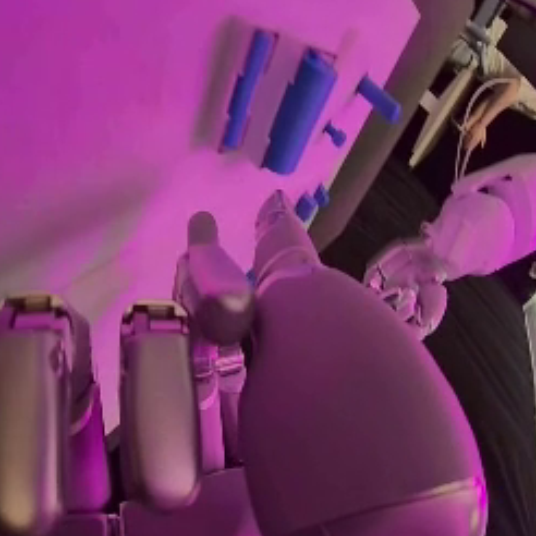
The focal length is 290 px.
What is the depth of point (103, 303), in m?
0.159
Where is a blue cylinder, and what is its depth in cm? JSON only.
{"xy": [308, 96], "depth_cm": 14.5}
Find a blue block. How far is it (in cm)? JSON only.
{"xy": [264, 42], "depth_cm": 11.1}
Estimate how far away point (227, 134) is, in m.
0.141
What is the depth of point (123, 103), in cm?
9.5
